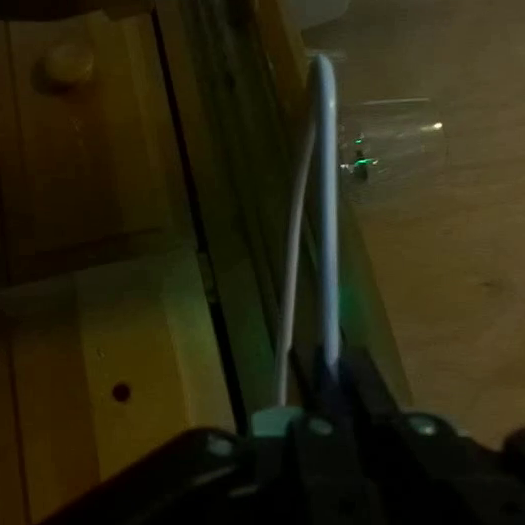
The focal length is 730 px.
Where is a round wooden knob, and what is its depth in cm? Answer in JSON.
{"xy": [68, 61], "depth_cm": 62.9}
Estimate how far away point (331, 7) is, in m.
0.91
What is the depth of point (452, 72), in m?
1.00
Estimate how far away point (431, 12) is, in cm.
104.0
